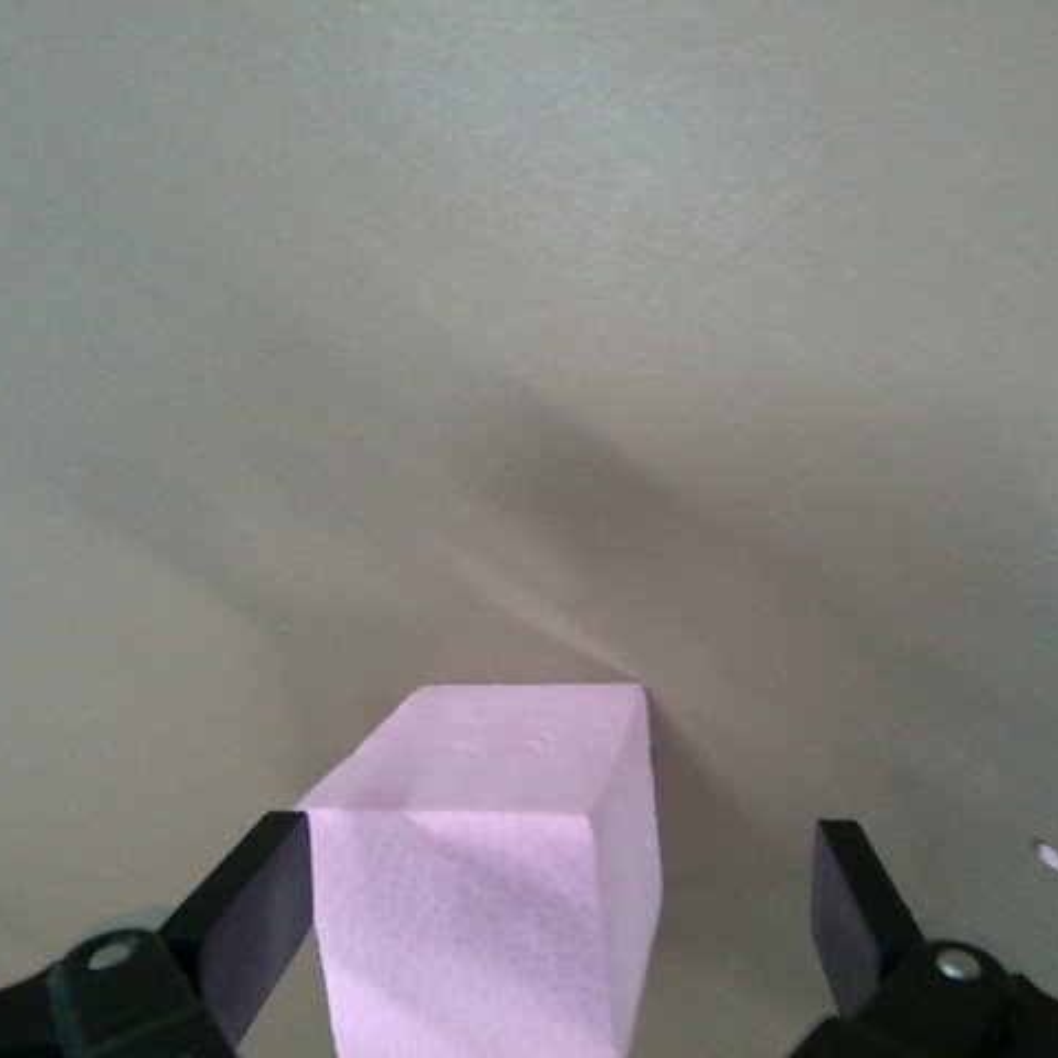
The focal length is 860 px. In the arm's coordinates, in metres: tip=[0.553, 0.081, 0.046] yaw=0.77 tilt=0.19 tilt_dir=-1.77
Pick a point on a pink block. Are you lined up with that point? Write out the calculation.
Pink block: at (486, 838)
Spot straight below the gripper: (563, 861)
Error right in the image: about -0.010 m
Error up in the image: about 0.011 m
Image right, in the arm's axes = (cos(yaw), sin(yaw)) = (cos(0.77), sin(0.77)) = (0.718, 0.696)
Image up, in the arm's axes = (-sin(yaw), cos(yaw)) = (-0.696, 0.718)
Move = error right * image right + error up * image up = -0.010 * (0.718, 0.696) + 0.011 * (-0.696, 0.718) = (-0.015, 0.001) m
New position = tip + move = (0.553, 0.081) + (-0.015, 0.001) = (0.538, 0.082) m
Distance to move = sqrt((-0.015)^2 + 0.001^2) = 0.015 m
Lined up (within 0.02 m)? 0.015 < 0.02, so yes
